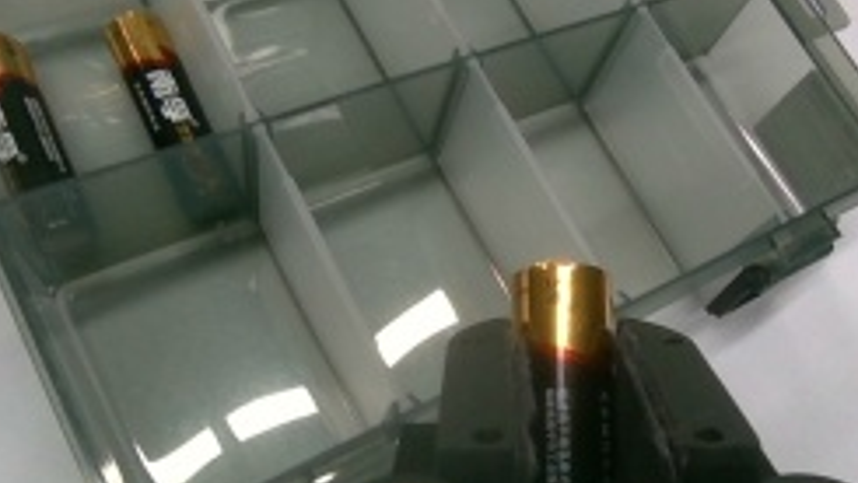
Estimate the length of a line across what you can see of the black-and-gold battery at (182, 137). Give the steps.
True size ≈ 5.4 cm
Edges: (126, 12), (220, 220)
Size in pixels = √((220 - 126)² + (220 - 12)²) = 228 px
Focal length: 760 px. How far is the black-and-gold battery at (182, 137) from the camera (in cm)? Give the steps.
Depth = focal length · true size / size in pixels = 760 · 5.4 / 228 = 18.0 cm
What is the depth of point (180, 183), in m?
0.151
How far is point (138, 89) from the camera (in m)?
0.170
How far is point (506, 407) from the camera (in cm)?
7.9
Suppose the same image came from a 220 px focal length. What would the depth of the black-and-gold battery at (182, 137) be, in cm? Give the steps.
Depth = focal length · true size / size in pixels = 220 · 5.4 / 228 = 5.2 cm
